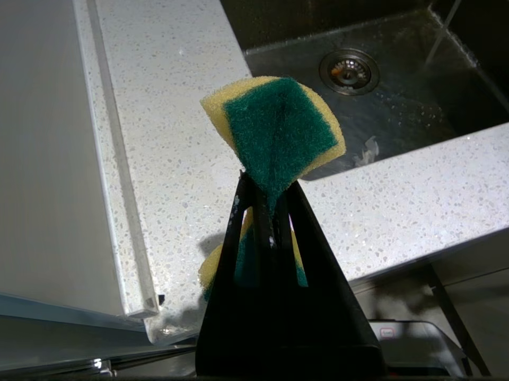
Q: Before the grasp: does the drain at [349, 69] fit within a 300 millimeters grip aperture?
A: yes
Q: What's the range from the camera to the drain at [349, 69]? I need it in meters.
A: 0.654 meters
